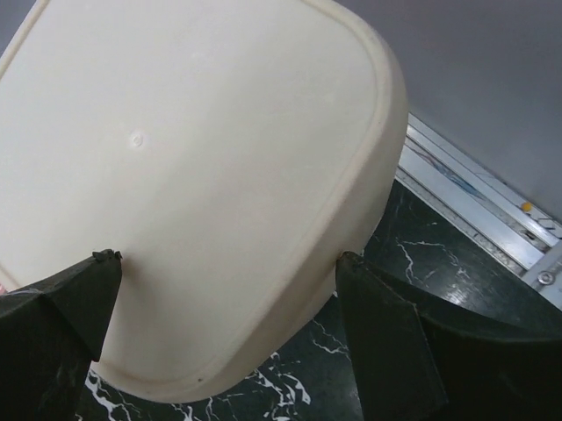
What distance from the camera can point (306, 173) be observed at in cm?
14.0

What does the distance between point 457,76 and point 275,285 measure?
0.808 feet

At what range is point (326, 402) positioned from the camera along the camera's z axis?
0.38m

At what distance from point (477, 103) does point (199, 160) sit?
0.25 meters

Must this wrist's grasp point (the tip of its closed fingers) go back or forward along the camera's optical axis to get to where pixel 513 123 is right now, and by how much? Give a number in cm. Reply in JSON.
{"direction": "forward", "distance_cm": 15.0}

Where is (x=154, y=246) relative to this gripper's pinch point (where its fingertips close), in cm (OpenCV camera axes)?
(-2.9, -0.5, 0.1)

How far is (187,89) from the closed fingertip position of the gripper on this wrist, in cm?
7.3

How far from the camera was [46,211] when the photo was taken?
0.16 meters

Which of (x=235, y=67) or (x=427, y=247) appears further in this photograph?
(x=427, y=247)

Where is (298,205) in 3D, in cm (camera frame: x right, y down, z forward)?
(0.6, -0.2, 13.8)

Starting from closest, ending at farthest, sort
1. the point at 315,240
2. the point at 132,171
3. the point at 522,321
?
the point at 315,240 < the point at 132,171 < the point at 522,321

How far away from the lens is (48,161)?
0.548 ft

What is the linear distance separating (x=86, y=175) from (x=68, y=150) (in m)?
0.02

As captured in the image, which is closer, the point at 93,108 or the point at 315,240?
the point at 315,240

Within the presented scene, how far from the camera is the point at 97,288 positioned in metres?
0.12

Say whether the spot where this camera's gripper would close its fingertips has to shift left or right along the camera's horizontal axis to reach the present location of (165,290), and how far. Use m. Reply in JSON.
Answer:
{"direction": "left", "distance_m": 0.023}

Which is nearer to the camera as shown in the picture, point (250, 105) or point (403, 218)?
point (250, 105)

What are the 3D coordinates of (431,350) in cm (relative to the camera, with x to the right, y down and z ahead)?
(2.9, 2.8, 7.7)

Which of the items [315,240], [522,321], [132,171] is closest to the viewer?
[315,240]

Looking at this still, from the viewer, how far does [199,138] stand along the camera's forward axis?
15.2 centimetres

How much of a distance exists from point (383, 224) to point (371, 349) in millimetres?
288

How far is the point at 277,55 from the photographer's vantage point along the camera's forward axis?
0.15m

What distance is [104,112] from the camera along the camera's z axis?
0.17m

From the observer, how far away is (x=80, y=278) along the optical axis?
0.351 feet

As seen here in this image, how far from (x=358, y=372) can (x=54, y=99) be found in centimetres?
17.7

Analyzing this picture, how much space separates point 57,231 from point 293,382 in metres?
0.30

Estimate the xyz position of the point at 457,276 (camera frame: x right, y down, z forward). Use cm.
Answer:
(16.4, 6.2, 37.1)
